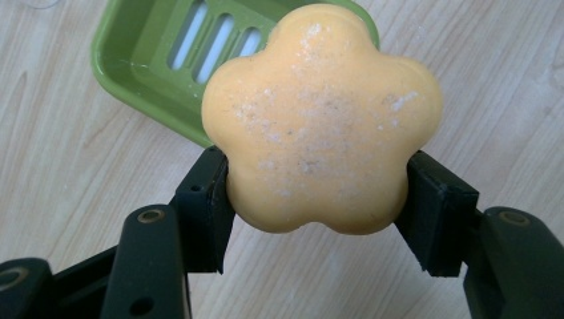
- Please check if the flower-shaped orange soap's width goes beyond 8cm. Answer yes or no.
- no
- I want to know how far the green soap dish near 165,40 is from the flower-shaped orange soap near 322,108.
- approx. 12.3cm
